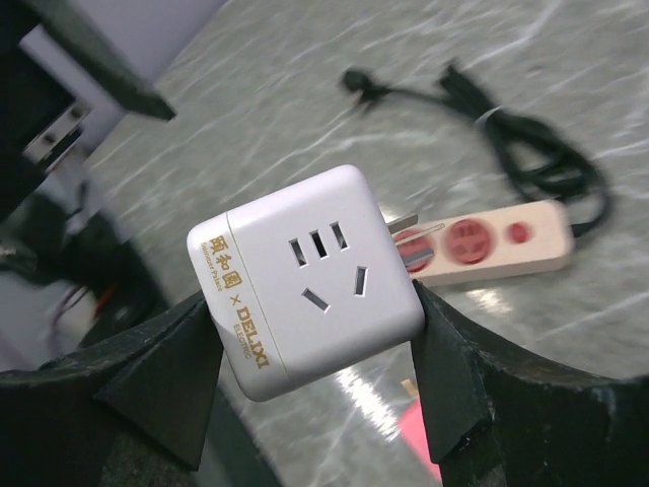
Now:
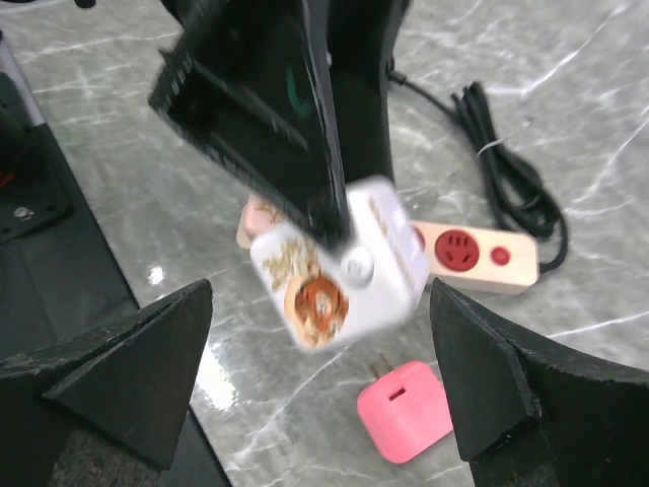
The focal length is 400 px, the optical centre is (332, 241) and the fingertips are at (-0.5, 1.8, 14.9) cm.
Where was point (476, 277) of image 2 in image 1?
[496, 264]
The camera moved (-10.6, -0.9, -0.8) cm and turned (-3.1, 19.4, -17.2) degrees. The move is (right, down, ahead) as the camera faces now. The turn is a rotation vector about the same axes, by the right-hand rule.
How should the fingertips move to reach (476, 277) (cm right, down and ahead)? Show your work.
In image 1: (496, 264)
Lens distortion: small
Corrected for the turn = (496, 264) rotated by (3.1, -19.4, 17.2) degrees = (344, 266)
Parallax in x = 344 - 476 = -132 px
Pixels from centre = 344 - 332 = 12 px
Depth = (focal length · move right - pixels from centre · move ahead) / parallax = (400 · (-10.6) - 12 · (-0.8)) / (-132) = (-4240 - (-9.6)) / (-132) = -4230.4 / (-132) = 32.0 cm
Right of the camera = (x - centre x) · depth / focal length = (476 - 332) · 32.0 / 400 = 11.5 cm
Down from the camera = (y - centre y) · depth / focal length = (277 - 241) · 32.0 / 400 = 2.9 cm
Offset = (right, down, depth) - fingertips = (11.5, 2.9, 32.0) - (-0.5, 1.8, 14.9) = (12.0, 1.1, 17.1) cm
Is that point where the fingertips would close? no
